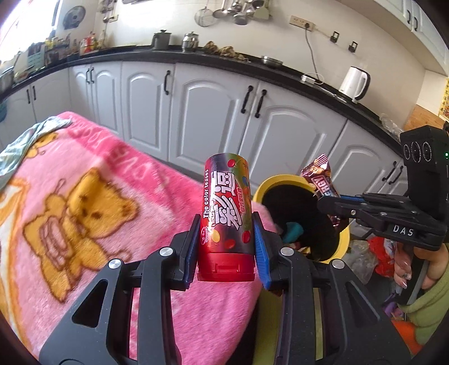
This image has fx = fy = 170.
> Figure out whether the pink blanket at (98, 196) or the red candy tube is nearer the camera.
red candy tube
